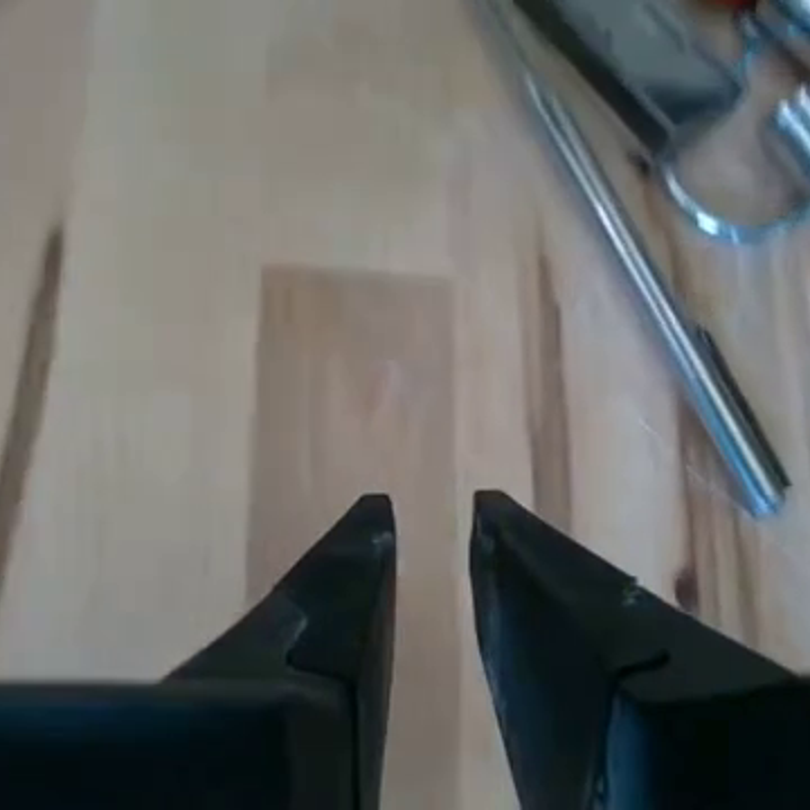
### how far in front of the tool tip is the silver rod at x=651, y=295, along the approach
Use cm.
6.9cm

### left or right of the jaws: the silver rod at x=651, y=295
Right

